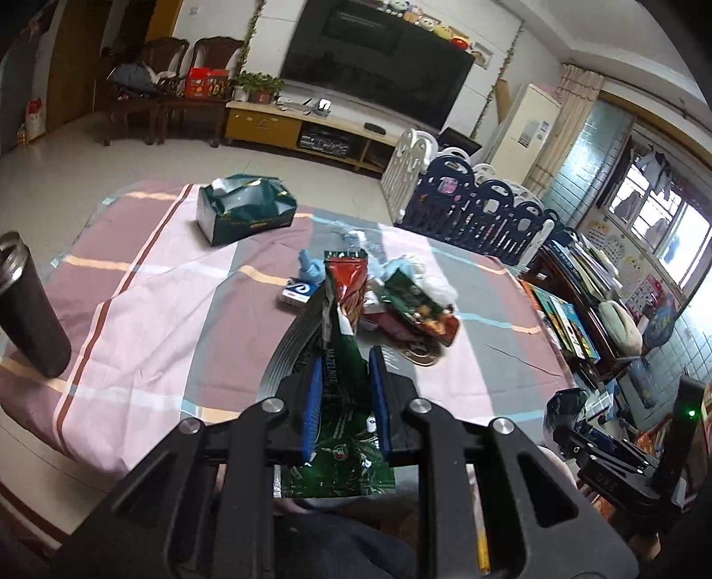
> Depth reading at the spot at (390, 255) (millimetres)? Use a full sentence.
The range from the camera to the spot at (390, 255) is 537 millimeters.
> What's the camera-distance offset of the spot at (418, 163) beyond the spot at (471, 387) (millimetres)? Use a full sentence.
From the viewpoint, the spot at (418, 163) is farther than the spot at (471, 387) by approximately 1180 millimeters.
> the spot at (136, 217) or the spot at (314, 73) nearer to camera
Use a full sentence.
In the comparison between the spot at (136, 217) and the spot at (314, 73), the closer to the camera is the spot at (136, 217).
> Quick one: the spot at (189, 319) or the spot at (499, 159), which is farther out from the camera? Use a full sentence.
Checking the spot at (499, 159) against the spot at (189, 319), the farther from the camera turns out to be the spot at (499, 159).
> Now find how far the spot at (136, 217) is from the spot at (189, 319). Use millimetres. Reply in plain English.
Straight-line distance, the spot at (189, 319) to the spot at (136, 217): 269 millimeters.
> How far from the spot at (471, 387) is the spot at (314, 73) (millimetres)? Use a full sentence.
The real-world distance between the spot at (314, 73) and the spot at (471, 387) is approximately 2623 millimeters.
